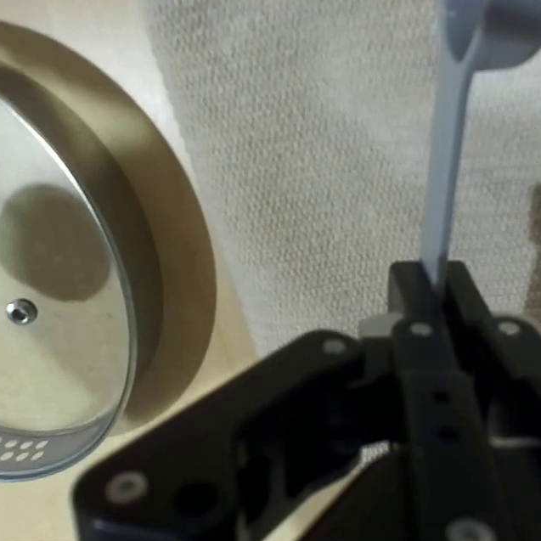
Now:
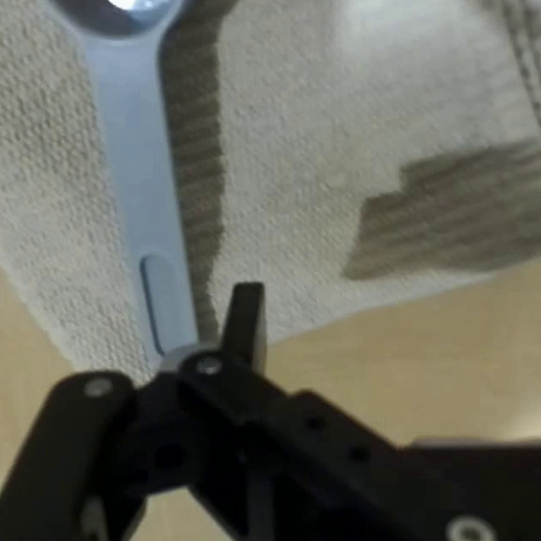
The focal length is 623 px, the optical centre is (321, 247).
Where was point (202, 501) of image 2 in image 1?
on the gripper
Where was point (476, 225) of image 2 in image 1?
out of view
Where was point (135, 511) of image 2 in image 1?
on the gripper
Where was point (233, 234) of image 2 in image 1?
hidden
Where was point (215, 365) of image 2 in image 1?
on the gripper
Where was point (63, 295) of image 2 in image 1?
hidden
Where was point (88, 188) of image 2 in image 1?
hidden
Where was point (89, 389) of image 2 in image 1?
on the gripper
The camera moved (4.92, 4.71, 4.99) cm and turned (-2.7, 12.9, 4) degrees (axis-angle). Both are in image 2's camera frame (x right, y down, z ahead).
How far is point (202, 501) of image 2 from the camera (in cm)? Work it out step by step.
In image 1: it moves with the camera, so can't triangulate
Depth ~ 11.4 cm
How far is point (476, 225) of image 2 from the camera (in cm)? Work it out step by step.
In image 1: out of view, so can't triangulate
Depth ~ 20.7 cm
